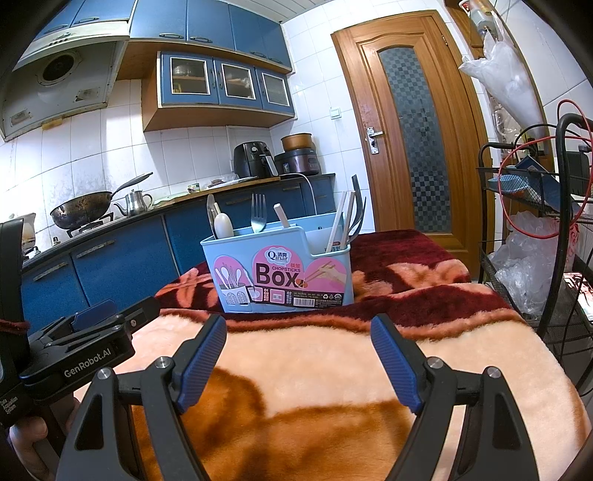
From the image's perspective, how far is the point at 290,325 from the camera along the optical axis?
0.828 feet

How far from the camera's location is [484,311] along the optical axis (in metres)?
0.178

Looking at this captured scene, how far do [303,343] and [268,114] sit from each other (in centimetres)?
162.6

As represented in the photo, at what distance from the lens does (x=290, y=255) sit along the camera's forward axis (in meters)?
0.261

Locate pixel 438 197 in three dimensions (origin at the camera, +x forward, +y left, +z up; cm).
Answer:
(118.3, -87.7, 37.1)

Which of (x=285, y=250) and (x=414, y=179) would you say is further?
(x=414, y=179)

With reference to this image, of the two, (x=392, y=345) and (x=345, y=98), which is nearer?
(x=392, y=345)

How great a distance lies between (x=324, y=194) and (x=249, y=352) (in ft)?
4.764

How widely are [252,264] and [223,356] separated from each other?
0.378 feet

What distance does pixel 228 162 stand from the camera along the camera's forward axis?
58.36 inches

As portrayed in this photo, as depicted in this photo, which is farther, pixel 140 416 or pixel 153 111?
pixel 153 111

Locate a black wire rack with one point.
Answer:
[537, 222]

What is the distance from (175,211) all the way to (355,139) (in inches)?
49.49

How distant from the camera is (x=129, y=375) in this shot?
0.206 ft

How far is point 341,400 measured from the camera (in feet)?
0.462

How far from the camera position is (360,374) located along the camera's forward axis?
162mm

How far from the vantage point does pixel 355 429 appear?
0.114 metres

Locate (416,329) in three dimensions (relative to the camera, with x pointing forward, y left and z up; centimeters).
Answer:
(19.4, -11.6, -7.2)
